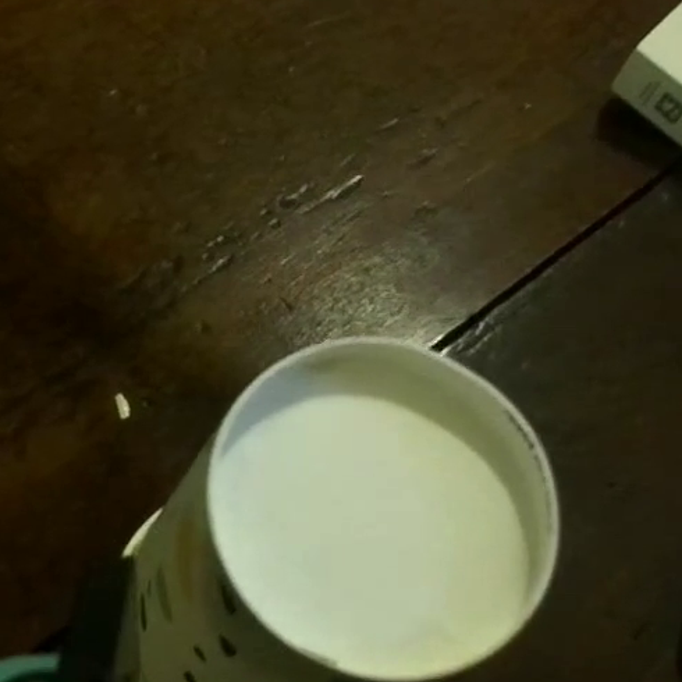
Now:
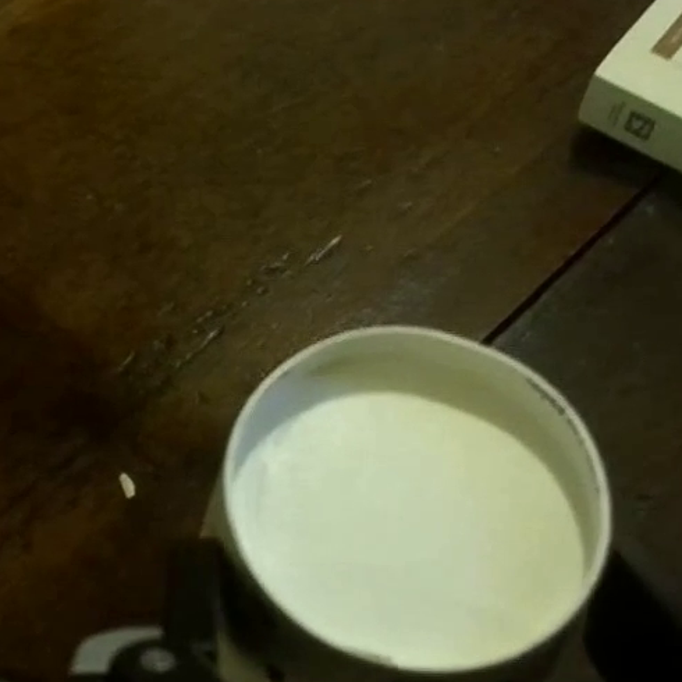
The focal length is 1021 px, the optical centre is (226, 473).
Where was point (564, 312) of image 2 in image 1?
[564, 291]
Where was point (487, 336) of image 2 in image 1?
[487, 304]
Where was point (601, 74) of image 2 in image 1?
[643, 49]
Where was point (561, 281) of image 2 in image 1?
[567, 257]
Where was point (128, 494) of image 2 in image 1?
[122, 416]
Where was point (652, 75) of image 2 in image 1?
out of view
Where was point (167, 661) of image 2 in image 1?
on the gripper
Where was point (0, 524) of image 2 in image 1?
out of view
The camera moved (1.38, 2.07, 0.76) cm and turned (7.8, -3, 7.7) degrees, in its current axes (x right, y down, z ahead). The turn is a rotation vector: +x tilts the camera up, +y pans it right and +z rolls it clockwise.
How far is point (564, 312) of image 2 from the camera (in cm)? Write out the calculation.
In image 1: (564, 291)
Lens distortion: small
Without the rotation = (564, 291) rotated by (-7.8, 3, -7.7) degrees = (599, 382)
Parallax in y = 382 - 312 = 70 px
Pixels from centre = 382 - 473 = -91 px
Depth = (focal length * move down - pixels from centre * move ahead) / parallax = (1021 * 2.07 - (-91) * 0.76) / 70 = (2113.47 - (-69.16)) / 70 = 2182.63 / 70 = 31.2 cm
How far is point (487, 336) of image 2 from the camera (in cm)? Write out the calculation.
In image 1: (487, 304)
Lens distortion: small
Without the rotation = (487, 304) rotated by (-7.8, 3, -7.7) degrees = (524, 406)
Parallax in y = 406 - 336 = 70 px
Pixels from centre = 406 - 473 = -67 px
Depth = (focal length * move down - pixels from centre * move ahead) / parallax = (1021 * 2.07 - (-67) * 0.76) / 70 = (2113.47 - (-50.92)) / 70 = 2164.39 / 70 = 30.9 cm
